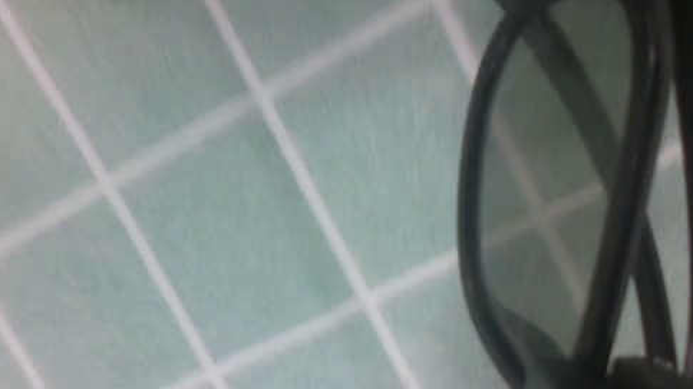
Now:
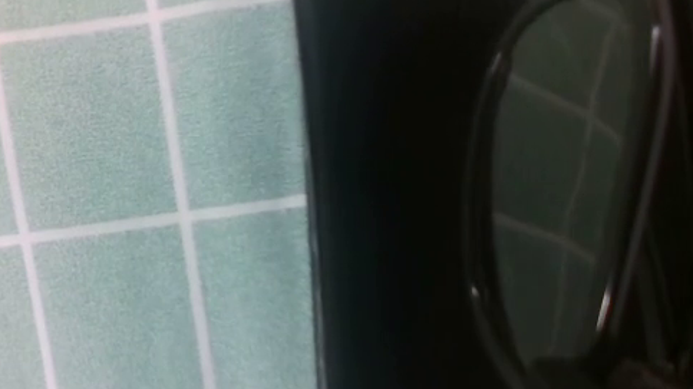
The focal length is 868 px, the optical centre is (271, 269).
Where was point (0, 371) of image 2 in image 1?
out of view
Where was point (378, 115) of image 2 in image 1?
out of view
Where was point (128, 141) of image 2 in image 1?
out of view
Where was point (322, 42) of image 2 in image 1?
out of view
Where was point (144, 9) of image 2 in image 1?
out of view
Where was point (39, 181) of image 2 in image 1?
out of view
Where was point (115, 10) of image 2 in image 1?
out of view
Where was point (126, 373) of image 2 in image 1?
out of view
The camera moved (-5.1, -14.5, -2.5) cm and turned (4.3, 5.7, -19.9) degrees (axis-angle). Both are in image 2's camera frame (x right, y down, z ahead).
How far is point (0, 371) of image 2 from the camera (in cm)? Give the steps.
In image 1: out of view, so can't triangulate
Depth ≈ 20.9 cm
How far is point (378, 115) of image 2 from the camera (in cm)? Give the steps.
In image 1: out of view, so can't triangulate
Depth ≈ 18.8 cm
